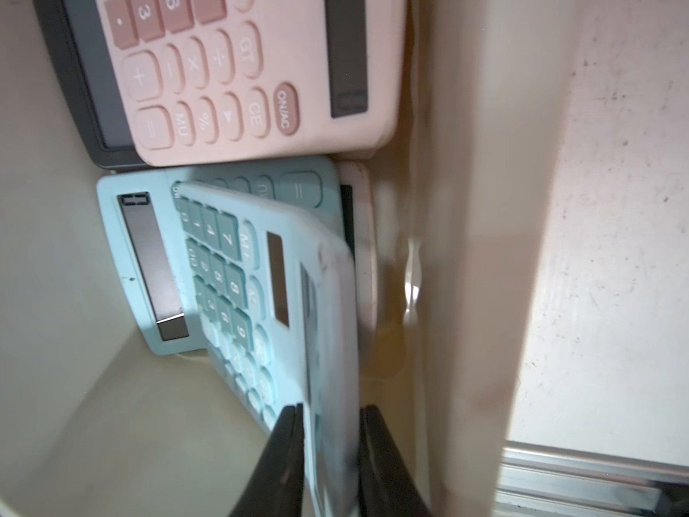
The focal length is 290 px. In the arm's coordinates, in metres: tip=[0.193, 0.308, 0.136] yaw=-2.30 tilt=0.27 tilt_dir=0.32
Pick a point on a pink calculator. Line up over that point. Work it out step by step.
Pink calculator: pixel (248, 66)
Spot straight below the gripper: (369, 303)
Gap right in the picture ~ -0.051 m
Gap up in the picture ~ 0.109 m
Picture right, in the arm's axes = (cos(yaw), sin(yaw)) = (cos(-2.30), sin(-2.30)) = (-0.666, -0.746)
Picture up, in the arm's axes = (-sin(yaw), cos(yaw)) = (0.746, -0.666)
Move = gap right * picture right + gap up * picture up = -0.051 * (-0.666, -0.746) + 0.109 * (0.746, -0.666) = (0.115, -0.035) m
Target = tip + move = (0.193, 0.308) + (0.115, -0.035) = (0.308, 0.273) m
Length of the move = sqrt(0.115**2 + (-0.035)**2) = 0.120 m
Already lined up (within 0.02 m)? 0.120 >= 0.02, so no
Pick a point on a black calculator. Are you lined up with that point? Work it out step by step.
Black calculator: pixel (70, 89)
Spot straight below the gripper: (369, 303)
Gap right in the picture ~ -0.162 m
Gap up in the picture ~ 0.108 m
Picture right, in the arm's axes = (cos(yaw), sin(yaw)) = (cos(-2.30), sin(-2.30)) = (-0.666, -0.746)
Picture up, in the arm's axes = (-sin(yaw), cos(yaw)) = (0.746, -0.666)
Move = gap right * picture right + gap up * picture up = -0.162 * (-0.666, -0.746) + 0.108 * (0.746, -0.666) = (0.188, 0.049) m
Target = tip + move = (0.193, 0.308) + (0.188, 0.049) = (0.381, 0.357) m
Length of the move = sqrt(0.188**2 + 0.049**2) = 0.194 m
Lined up (within 0.02 m)? 0.194 >= 0.02, so no
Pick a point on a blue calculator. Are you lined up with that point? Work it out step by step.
Blue calculator: pixel (248, 277)
Spot straight below the gripper: (369, 303)
Gap right in the picture ~ -0.047 m
Gap up in the picture ~ 0.030 m
Picture right, in the arm's axes = (cos(yaw), sin(yaw)) = (cos(-2.30), sin(-2.30)) = (-0.666, -0.746)
Picture up, in the arm's axes = (-sin(yaw), cos(yaw)) = (0.746, -0.666)
Move = gap right * picture right + gap up * picture up = -0.047 * (-0.666, -0.746) + 0.030 * (0.746, -0.666) = (0.054, 0.015) m
Target = tip + move = (0.193, 0.308) + (0.054, 0.015) = (0.247, 0.323) m
Length of the move = sqrt(0.054**2 + 0.015**2) = 0.056 m
Lined up (within 0.02 m)? 0.056 >= 0.02, so no
